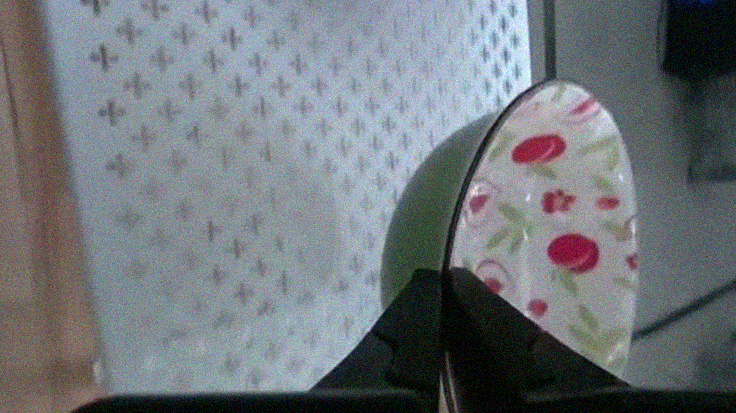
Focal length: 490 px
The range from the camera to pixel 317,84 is 19 cm.
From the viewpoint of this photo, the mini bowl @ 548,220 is 17 cm away.
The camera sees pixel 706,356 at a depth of 291 cm.
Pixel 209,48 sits 16 cm from the camera.
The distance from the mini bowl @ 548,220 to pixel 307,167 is 9 cm.
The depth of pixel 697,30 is 237 cm.
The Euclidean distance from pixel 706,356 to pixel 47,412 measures 361 cm.
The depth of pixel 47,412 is 26 cm.
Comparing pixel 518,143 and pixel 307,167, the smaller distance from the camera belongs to pixel 518,143.
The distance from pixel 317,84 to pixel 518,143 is 8 cm.
